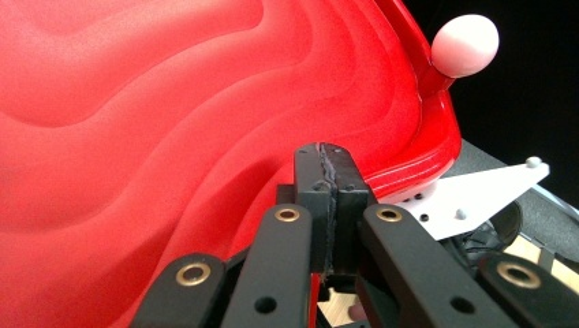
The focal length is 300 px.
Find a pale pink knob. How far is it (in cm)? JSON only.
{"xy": [464, 44], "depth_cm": 14.3}
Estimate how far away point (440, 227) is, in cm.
14.1
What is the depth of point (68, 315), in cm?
7.2
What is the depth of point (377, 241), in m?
0.065
